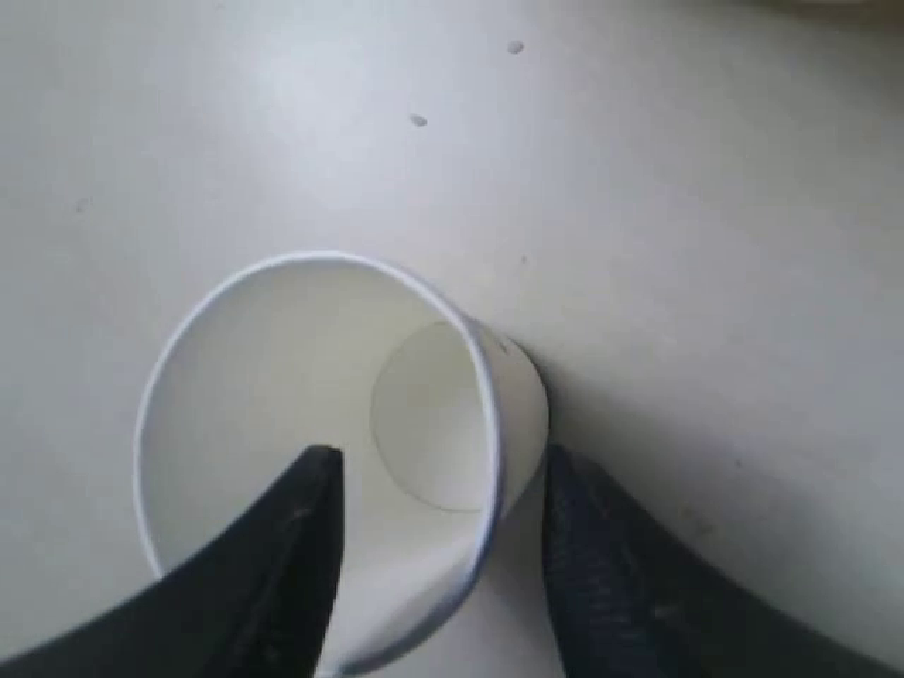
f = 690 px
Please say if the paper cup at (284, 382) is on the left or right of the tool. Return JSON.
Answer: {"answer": "left"}
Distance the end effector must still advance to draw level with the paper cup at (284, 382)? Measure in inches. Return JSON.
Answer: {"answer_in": 1.8}
